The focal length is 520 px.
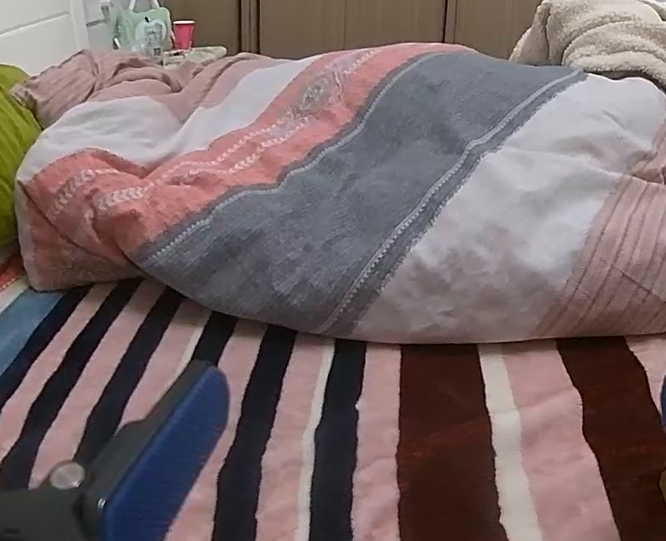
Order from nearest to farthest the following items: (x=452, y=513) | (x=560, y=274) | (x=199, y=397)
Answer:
(x=199, y=397), (x=452, y=513), (x=560, y=274)

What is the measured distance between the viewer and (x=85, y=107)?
0.60 m

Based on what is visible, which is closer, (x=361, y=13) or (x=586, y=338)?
(x=586, y=338)

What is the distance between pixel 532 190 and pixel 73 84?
0.66m

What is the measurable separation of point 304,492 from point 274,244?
23.6 centimetres

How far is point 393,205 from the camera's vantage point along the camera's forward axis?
0.50 m

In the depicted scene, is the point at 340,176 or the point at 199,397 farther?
the point at 340,176

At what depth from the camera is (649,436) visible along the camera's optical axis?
34.5 centimetres

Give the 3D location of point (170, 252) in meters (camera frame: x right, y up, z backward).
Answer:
(-0.165, 0.015, -0.504)

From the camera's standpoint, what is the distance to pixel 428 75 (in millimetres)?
624

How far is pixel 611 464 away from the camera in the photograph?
0.33 meters

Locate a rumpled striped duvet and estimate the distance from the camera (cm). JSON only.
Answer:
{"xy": [407, 184], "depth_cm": 51.6}

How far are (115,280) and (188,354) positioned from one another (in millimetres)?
174

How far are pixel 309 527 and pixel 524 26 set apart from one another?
6.630 ft

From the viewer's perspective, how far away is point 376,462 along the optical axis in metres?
0.37

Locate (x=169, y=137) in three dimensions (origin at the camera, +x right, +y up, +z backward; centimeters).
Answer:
(-23.7, 18.0, -68.9)

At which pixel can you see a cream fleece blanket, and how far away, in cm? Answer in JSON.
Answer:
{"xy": [650, 42], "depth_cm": 64.6}

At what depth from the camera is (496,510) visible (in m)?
0.33

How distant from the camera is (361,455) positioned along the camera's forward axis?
379mm
